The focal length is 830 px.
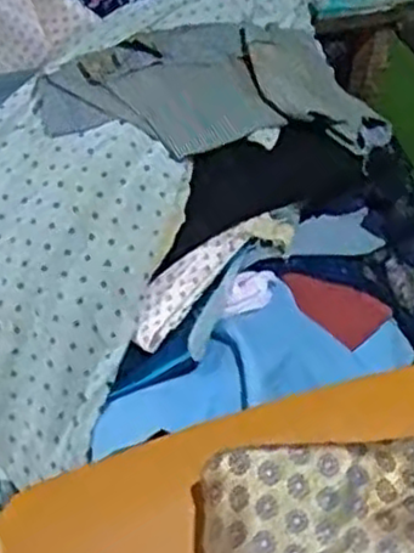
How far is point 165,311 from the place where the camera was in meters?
0.853

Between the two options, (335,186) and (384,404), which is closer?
(384,404)

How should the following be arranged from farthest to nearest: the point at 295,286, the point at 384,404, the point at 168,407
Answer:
the point at 295,286 > the point at 168,407 > the point at 384,404

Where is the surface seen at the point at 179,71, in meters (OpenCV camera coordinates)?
(-0.032, -0.233, 0.921)

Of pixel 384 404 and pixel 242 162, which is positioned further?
pixel 242 162

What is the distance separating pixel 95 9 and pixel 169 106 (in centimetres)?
22.0

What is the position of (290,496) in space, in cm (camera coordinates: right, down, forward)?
(5.5, 14.2, 55.7)

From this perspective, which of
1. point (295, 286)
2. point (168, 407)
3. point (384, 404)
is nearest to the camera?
point (384, 404)

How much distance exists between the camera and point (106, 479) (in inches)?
25.60

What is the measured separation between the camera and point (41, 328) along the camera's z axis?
85.6cm

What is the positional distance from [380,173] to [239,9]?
0.911 ft

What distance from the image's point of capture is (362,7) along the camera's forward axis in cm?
119.2

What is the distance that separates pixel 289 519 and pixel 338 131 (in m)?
0.518

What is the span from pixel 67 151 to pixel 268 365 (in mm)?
312

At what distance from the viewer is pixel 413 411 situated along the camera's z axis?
67.9 cm

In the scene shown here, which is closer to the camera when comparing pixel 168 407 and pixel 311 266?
pixel 168 407

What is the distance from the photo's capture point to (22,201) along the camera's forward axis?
0.871m

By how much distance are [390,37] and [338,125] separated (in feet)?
1.459

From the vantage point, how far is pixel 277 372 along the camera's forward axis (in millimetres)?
784

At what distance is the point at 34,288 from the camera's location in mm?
857

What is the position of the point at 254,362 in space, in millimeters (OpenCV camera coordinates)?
(45, 79, 789)

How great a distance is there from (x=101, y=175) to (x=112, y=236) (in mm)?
67

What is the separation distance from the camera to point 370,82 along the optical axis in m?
1.345
